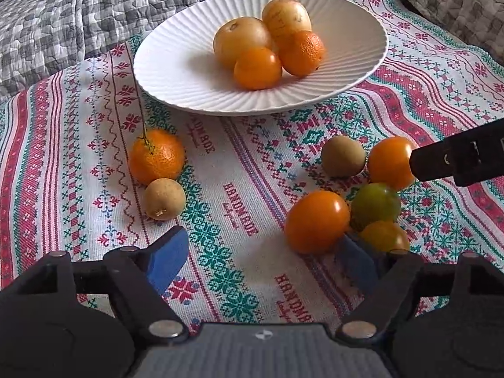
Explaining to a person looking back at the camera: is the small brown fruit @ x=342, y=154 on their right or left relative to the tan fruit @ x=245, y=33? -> left
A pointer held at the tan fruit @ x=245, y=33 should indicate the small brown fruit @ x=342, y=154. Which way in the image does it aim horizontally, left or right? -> right
